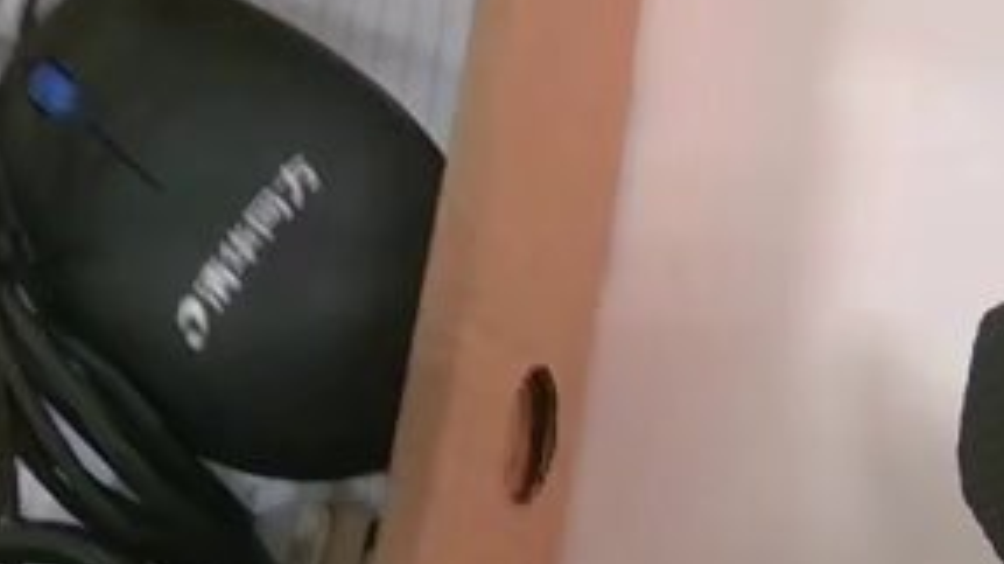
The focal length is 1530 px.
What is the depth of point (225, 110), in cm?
19.6
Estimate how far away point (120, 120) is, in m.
0.200
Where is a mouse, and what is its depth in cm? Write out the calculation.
Position in the image: (222, 173)
Endpoints: (103, 356), (368, 77)
Size in the image = sqrt((368 - 103)^2 + (356 - 77)^2) = 385 px
Real size: about 5.0 cm
Depth = focal length * real size / size in the image = 1530 * 5.0 / 385 = 19.9 cm
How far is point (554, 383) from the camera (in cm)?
19.8
